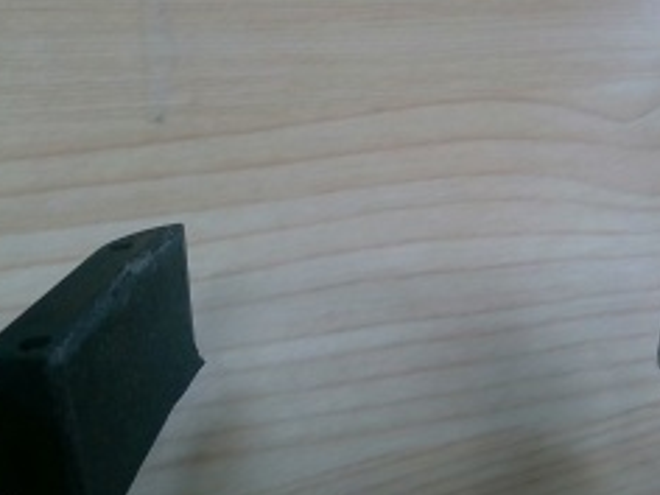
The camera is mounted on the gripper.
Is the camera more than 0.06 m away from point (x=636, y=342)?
yes
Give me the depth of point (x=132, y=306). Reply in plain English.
Close to 0.080 m.
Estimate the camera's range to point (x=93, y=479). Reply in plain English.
Point (x=93, y=479) sits about 0.071 m away.
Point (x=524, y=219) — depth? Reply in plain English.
0.140 m from the camera.
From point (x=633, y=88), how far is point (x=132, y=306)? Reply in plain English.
0.149 m
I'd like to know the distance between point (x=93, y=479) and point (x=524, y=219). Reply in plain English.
Around 0.105 m, point to point.
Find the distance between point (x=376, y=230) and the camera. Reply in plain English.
Depth: 0.137 m.
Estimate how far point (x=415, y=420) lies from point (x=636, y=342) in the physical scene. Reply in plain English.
The distance is about 0.051 m.
